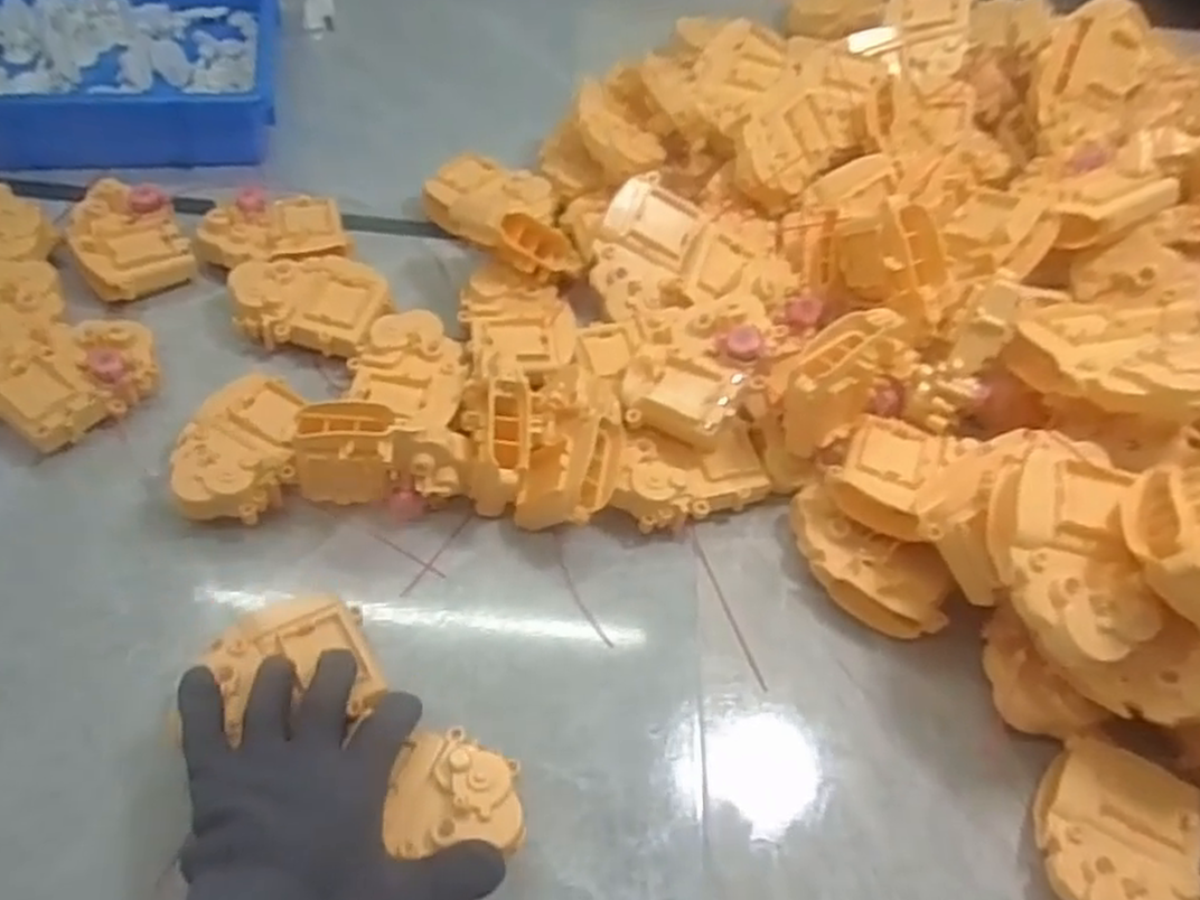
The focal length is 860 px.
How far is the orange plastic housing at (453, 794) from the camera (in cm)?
39.8
